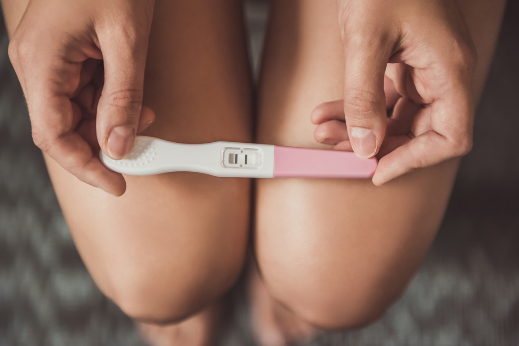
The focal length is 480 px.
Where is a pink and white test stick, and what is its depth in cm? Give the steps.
Pixel: (238, 161)
Opposite edges: (99, 155), (376, 165)
Size in pixels = √((376 - 99)² + (165 - 155)²) = 277 px
Real size ≈ 13.8 cm
Depth = focal length · real size / size in pixels = 480 · 13.8 / 277 = 23.9 cm
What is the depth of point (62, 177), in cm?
25.0
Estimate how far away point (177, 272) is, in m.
0.254
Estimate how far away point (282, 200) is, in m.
0.258
